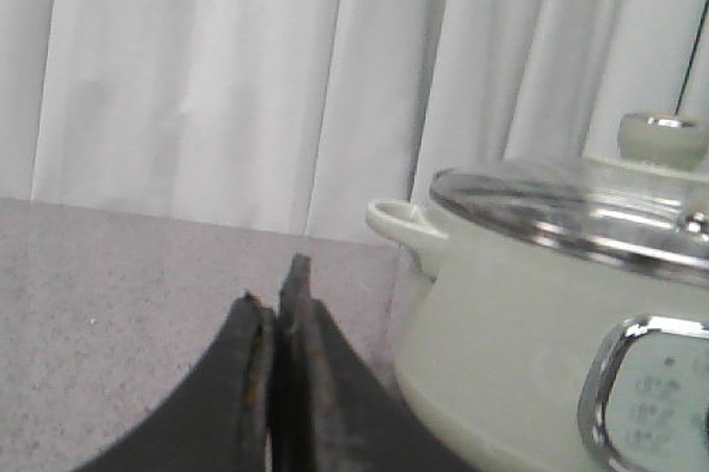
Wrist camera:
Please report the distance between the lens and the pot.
30.7cm
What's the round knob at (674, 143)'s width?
2.6cm
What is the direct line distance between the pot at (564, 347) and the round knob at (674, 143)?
14.0cm
